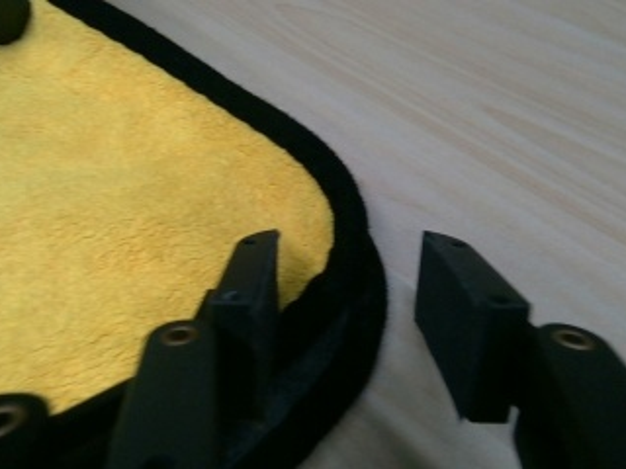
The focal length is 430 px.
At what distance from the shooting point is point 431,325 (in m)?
0.091

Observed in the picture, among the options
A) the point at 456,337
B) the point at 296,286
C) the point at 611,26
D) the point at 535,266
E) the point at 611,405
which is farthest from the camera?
the point at 611,26

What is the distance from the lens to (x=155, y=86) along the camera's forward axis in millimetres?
152

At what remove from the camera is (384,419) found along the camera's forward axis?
9.9 cm

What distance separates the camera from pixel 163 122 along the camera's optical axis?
14.4cm

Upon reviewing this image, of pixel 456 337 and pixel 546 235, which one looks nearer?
pixel 456 337

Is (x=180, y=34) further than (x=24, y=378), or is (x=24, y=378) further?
(x=180, y=34)

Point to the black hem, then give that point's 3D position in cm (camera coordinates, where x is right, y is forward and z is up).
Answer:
(353, 264), at (1.1, 11.7, -0.8)

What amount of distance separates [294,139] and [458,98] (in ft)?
0.198

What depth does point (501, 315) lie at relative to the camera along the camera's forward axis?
6.7cm

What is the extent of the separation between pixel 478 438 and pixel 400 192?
2.73 inches

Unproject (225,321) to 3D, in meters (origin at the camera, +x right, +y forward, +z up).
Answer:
(-0.014, 0.068, -0.014)

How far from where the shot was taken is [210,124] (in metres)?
0.143

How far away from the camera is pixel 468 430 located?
97 mm

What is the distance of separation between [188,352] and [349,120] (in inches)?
4.21

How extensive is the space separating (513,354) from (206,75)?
13.8cm

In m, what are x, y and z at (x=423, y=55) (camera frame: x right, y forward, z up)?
(0.042, 0.162, 0.068)

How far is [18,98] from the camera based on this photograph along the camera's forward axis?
6.03 inches
